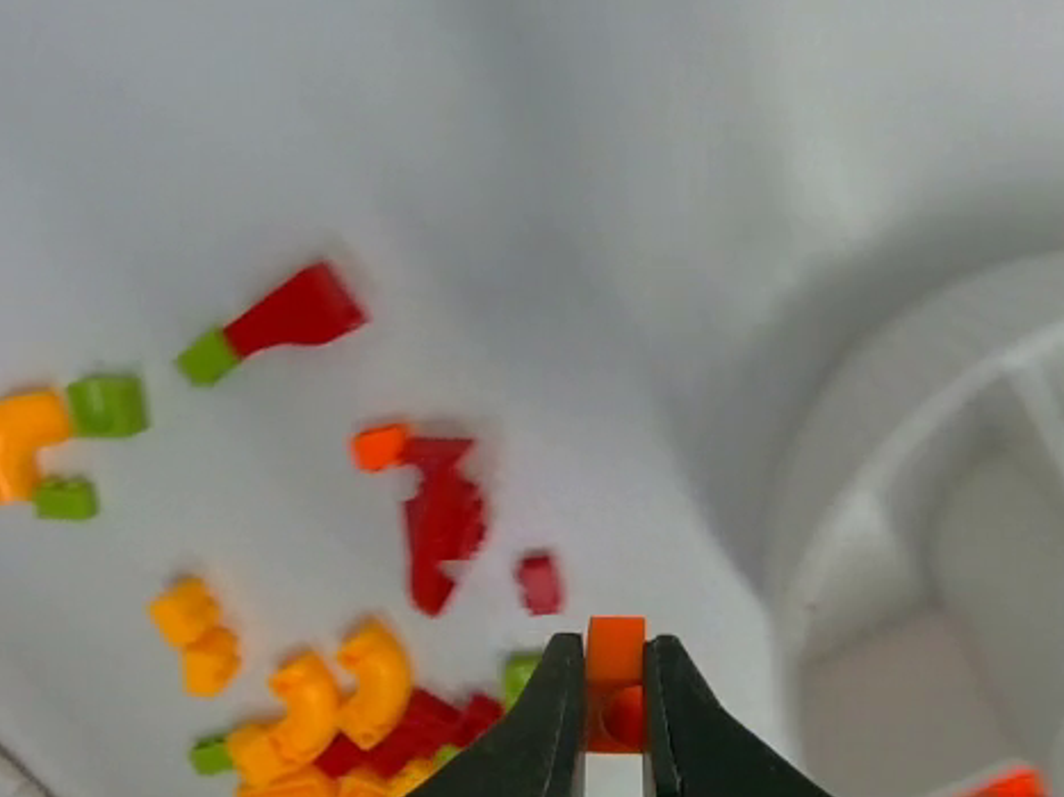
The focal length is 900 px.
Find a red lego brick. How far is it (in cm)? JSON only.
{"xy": [541, 586], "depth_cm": 26.7}
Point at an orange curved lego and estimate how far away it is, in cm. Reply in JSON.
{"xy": [19, 424], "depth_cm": 26.1}
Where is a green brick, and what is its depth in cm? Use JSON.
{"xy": [105, 401], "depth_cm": 25.4}
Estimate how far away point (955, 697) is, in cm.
19.6
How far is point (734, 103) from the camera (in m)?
0.22
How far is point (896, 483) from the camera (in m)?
0.23
